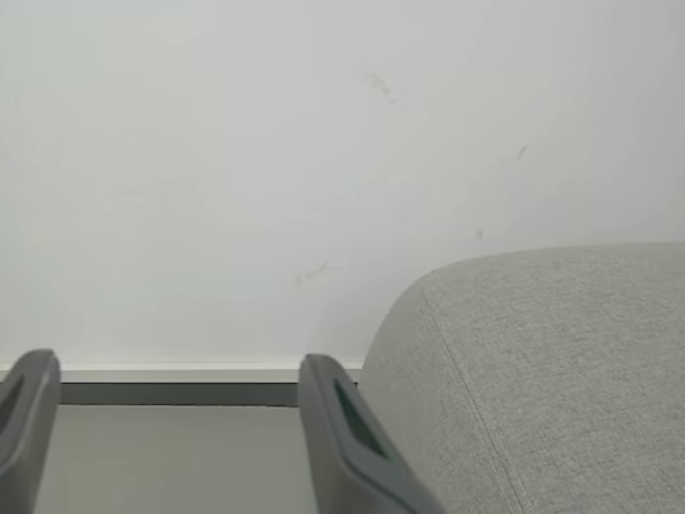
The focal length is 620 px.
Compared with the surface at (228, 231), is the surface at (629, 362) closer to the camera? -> Yes.
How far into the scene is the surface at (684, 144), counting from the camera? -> About 756 millimetres.
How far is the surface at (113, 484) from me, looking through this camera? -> About 694 millimetres.
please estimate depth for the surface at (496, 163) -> About 744 millimetres.
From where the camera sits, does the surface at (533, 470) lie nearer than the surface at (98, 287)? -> Yes.
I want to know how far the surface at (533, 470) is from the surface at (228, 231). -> About 504 millimetres.
